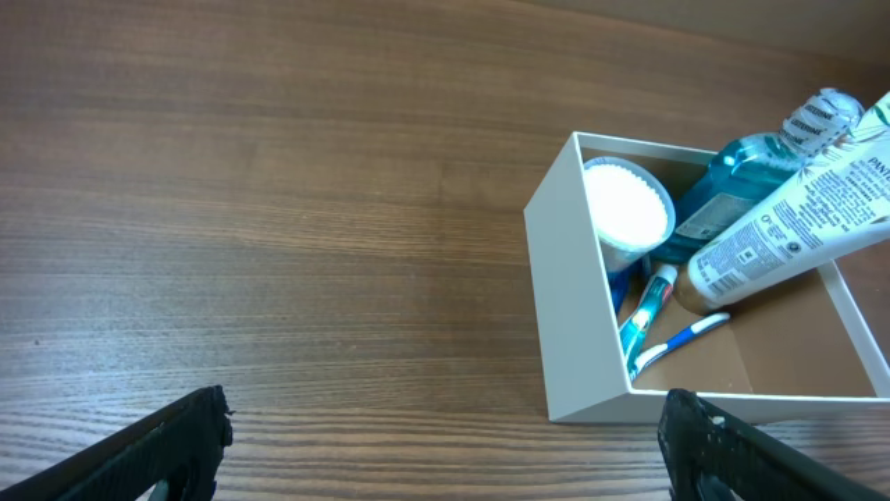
Estimate the camera's range to the teal bottle. [cm] Format: JSON
Answer:
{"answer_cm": 30.3}
side-to-side offset of the teal bottle from fingertips
[cm] Format: JSON Count right as positive.
Answer:
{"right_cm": 21.4}
Would you need to slide right to line up with the box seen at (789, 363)? Format: JSON
Answer:
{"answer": true}
How far does the hand need to go straight ahead to be even with the box? [cm] Format: JSON
Answer:
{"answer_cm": 19.7}
